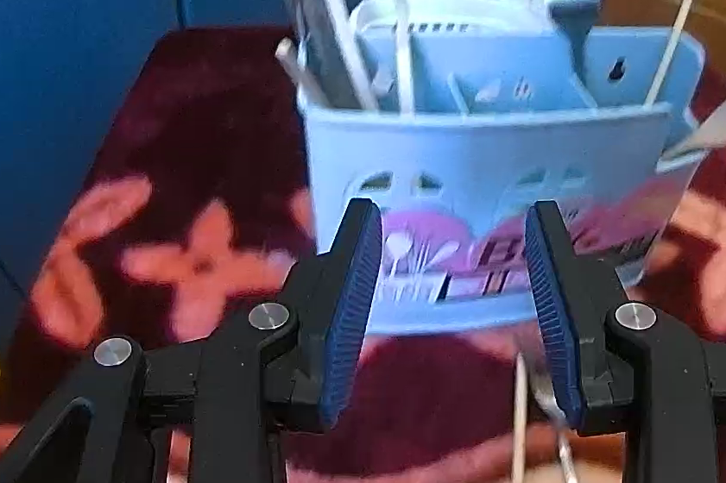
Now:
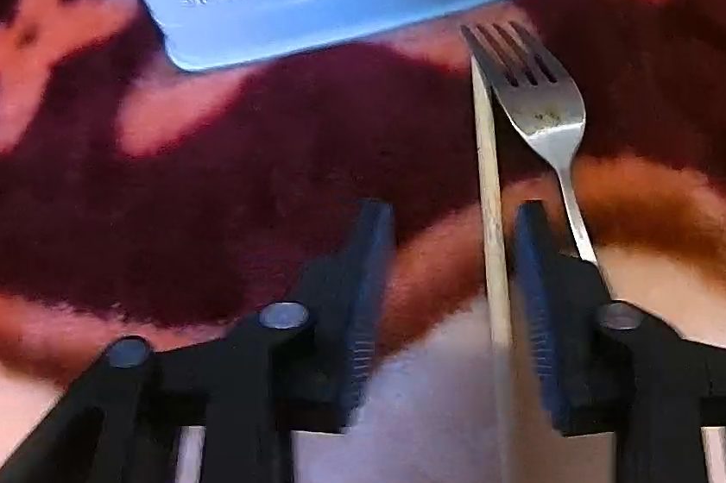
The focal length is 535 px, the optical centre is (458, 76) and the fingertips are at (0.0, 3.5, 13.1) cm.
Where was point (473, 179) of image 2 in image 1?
[510, 419]
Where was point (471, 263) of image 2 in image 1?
[504, 463]
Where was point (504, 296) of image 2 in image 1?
out of view
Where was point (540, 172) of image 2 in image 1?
[550, 424]
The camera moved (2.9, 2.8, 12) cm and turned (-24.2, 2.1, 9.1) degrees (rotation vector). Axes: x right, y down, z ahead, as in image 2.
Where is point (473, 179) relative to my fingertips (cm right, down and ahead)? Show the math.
In image 1: (510, 419)
Lens distortion: too large to triangulate
Depth ≈ 13.6 cm
Right of the camera = (x - centre x) * depth / focal length = (473 - 458) * 13.6 / 535 = 0.4 cm
Down from the camera = (y - centre y) * depth / focal length = (179 - 76) * 13.6 / 535 = 2.6 cm
From the fingertips = (right, down, depth) - fingertips = (0.4, 2.6, 13.6) - (0.0, 3.5, 13.1) = (0.4, -0.9, 0.5) cm
Between the fingers? maybe
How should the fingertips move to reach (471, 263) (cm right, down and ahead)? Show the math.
In image 1: (504, 463)
Lens distortion: too large to triangulate
Depth ≈ 12.4 cm
Right of the camera ≈ 0.3 cm
Down from the camera ≈ 4.5 cm
From the fingertips = (right, down, depth) - fingertips = (0.3, 4.5, 12.4) - (0.0, 3.5, 13.1) = (0.3, 1.0, -0.7) cm
Between the fingers? yes
